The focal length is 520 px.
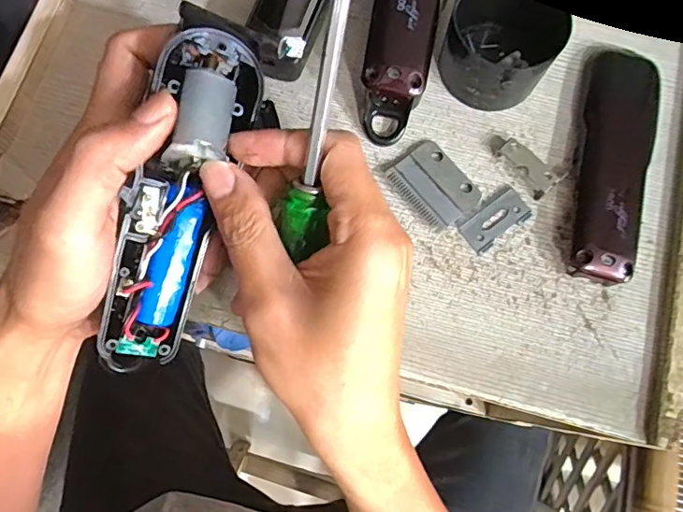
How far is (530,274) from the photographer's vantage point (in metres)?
0.28

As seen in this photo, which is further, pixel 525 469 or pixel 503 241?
pixel 525 469

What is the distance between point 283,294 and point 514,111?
0.616 ft

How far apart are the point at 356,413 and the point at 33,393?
17.1 centimetres

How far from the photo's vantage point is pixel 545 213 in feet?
0.96

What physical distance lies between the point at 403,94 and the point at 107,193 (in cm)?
16.1

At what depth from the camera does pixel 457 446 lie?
62.5 centimetres

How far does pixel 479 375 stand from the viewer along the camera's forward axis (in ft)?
0.89

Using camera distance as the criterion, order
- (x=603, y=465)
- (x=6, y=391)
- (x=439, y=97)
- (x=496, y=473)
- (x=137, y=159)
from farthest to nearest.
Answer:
(x=603, y=465), (x=496, y=473), (x=439, y=97), (x=6, y=391), (x=137, y=159)

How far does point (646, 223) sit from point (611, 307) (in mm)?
55

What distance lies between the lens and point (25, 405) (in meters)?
0.27

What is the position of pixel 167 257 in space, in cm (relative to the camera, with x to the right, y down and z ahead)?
(-8.0, 0.1, 24.0)

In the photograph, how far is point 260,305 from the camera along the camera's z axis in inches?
8.27

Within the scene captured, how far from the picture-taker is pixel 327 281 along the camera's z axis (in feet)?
0.68

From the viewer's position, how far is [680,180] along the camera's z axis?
0.29 meters

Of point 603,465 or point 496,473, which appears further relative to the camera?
point 603,465

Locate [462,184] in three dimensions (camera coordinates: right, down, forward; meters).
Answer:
(0.068, -0.040, 0.294)

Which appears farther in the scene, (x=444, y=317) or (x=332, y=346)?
(x=444, y=317)

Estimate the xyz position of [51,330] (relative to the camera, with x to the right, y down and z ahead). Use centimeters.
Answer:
(-12.8, 3.3, 23.1)

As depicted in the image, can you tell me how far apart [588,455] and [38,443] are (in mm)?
842

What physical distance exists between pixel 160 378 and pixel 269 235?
50.1cm

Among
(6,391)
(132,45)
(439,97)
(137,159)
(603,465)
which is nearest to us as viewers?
(137,159)

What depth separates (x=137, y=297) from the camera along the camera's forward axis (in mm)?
236
